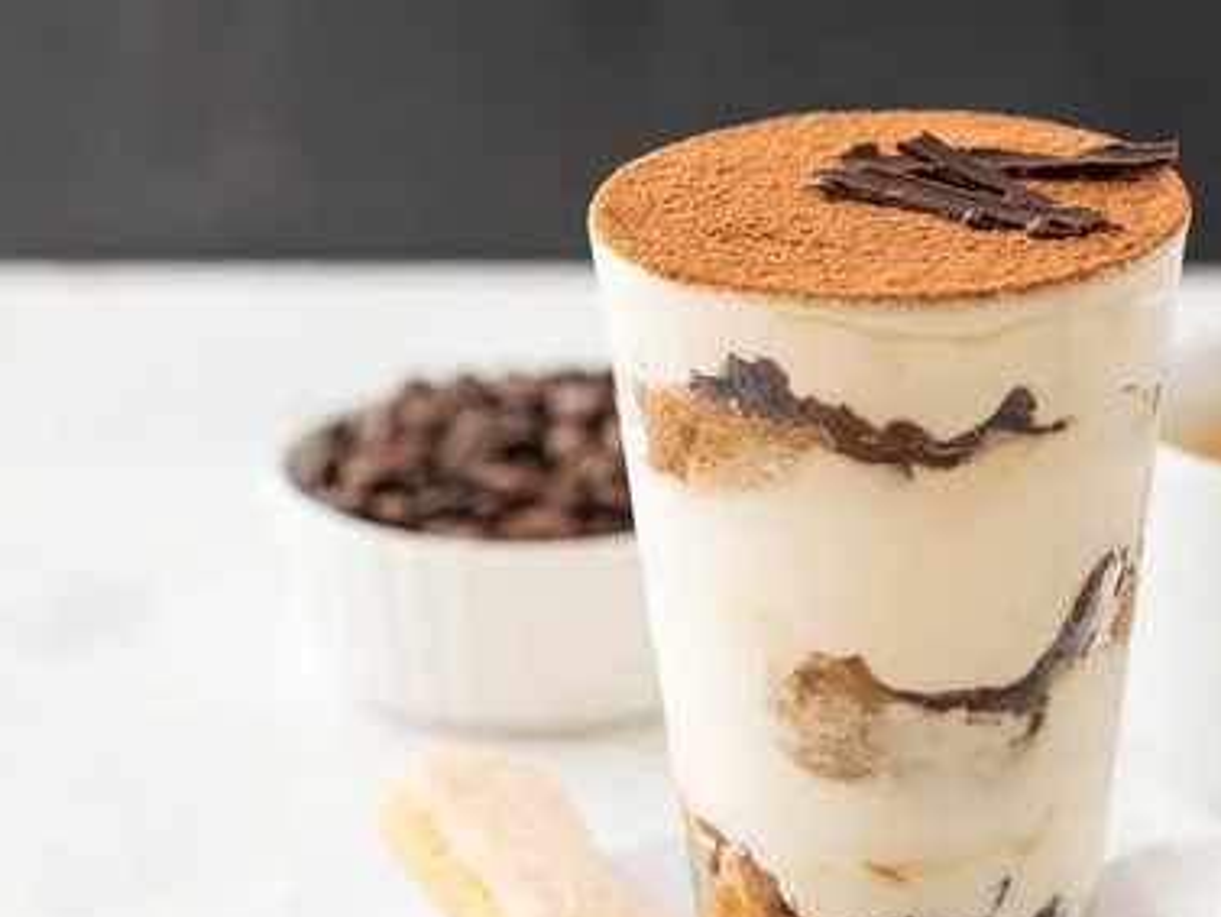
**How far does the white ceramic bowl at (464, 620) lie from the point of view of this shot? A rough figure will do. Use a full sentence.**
Measured from the camera, the white ceramic bowl at (464, 620) is 0.74 metres away.

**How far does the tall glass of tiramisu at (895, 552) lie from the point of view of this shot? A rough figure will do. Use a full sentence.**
Measured from the camera, the tall glass of tiramisu at (895, 552) is 0.55 metres away.

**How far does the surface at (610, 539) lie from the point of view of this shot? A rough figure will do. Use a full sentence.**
Measured from the camera, the surface at (610, 539) is 0.74 metres away.

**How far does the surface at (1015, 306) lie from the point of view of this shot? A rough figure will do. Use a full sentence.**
Measured from the camera, the surface at (1015, 306) is 0.54 metres away.

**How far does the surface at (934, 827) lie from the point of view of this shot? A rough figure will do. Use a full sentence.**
Measured from the camera, the surface at (934, 827) is 0.57 metres away.

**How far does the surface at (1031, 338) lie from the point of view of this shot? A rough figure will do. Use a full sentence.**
Measured from the camera, the surface at (1031, 338) is 0.54 metres away.

